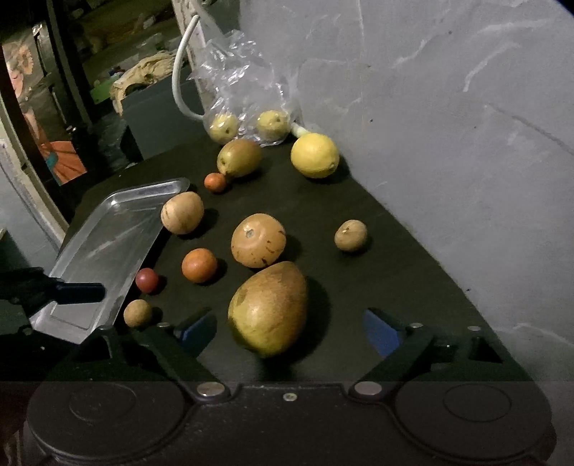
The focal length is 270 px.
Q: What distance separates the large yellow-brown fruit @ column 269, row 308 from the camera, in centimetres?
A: 15.4
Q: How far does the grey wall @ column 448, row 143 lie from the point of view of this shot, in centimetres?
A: 15.5
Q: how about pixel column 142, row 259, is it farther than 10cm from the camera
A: Yes
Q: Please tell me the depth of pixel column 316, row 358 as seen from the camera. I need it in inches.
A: 6.9
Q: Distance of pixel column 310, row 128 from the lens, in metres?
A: 0.397
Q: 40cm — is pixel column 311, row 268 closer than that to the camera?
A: Yes
